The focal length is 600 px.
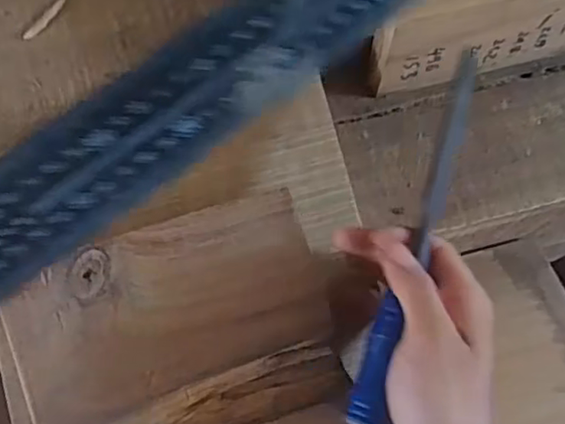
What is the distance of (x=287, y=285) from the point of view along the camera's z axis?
13.29 inches

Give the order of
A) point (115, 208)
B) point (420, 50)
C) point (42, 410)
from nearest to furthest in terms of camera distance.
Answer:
point (115, 208), point (42, 410), point (420, 50)

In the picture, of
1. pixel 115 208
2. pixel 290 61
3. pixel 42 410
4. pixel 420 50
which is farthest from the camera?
pixel 420 50

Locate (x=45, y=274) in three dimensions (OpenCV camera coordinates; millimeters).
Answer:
(-130, 35, 326)

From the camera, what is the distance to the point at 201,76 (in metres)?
0.246

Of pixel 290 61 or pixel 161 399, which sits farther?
pixel 161 399

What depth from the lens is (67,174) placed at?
0.756 feet

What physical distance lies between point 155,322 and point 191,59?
15.1 cm

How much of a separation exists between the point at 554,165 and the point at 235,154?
23.1 cm

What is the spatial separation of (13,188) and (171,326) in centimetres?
13.4

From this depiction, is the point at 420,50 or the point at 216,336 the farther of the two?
the point at 420,50

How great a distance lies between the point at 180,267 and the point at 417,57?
0.221 metres

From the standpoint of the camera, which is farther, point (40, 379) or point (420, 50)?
point (420, 50)

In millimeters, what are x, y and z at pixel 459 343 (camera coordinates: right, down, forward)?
(84, 63, 283)

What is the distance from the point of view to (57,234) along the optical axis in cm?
22.6

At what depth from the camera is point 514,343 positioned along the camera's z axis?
457 mm

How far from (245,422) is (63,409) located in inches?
3.91

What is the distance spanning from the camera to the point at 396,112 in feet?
1.487

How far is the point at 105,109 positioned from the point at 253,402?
0.183 metres

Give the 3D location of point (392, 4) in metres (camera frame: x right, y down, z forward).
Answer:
(0.047, -0.088, 0.273)

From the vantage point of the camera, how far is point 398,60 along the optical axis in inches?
16.76

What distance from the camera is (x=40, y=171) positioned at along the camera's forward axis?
0.228 metres

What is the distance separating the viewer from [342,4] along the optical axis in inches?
10.29
